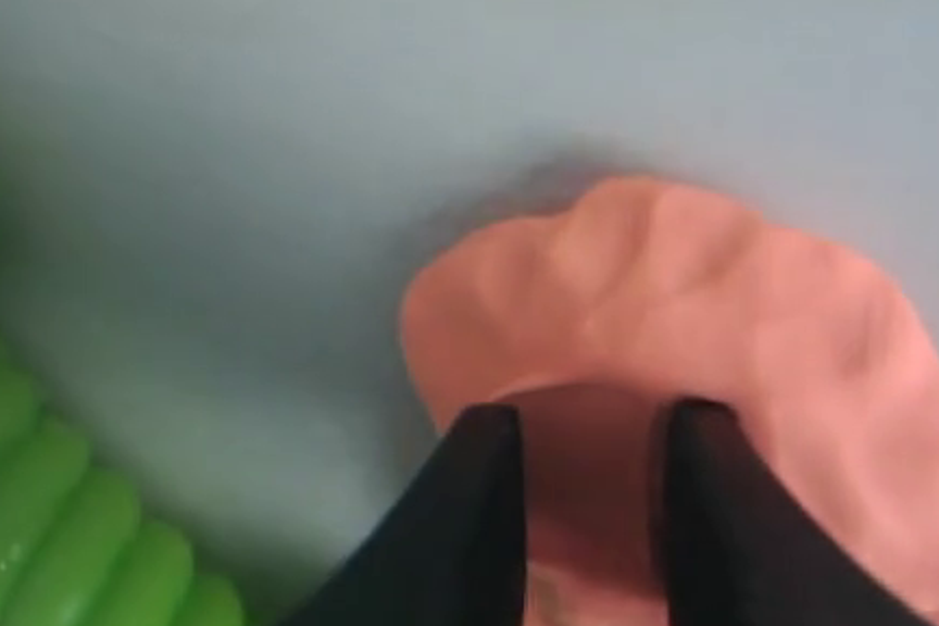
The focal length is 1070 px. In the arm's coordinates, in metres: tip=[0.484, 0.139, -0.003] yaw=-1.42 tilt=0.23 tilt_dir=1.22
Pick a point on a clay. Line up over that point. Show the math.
Clay: pixel (640, 298)
Going straight down, the gripper lands at: (599, 486)
Gap right in the picture ≈ 0.003 m
Gap up in the picture ≈ 0.023 m
Picture right, in the arm's axes = (cos(yaw), sin(yaw)) = (cos(-1.42), sin(-1.42)) = (0.150, -0.989)
Picture up, in the arm's axes = (-sin(yaw), cos(yaw)) = (0.989, 0.150)
Move = gap right × picture right + gap up × picture up = 0.003 × (0.150, -0.989) + 0.023 × (0.989, 0.150) = (0.023, 0.000) m
Target = tip + move = (0.484, 0.139) + (0.023, 0.000) = (0.507, 0.139) m
Distance to move = √(0.023² + 0.000²) = 0.023 m
Lined up before moving (within 0.02 m)? 0.023 ≥ 0.02, so no
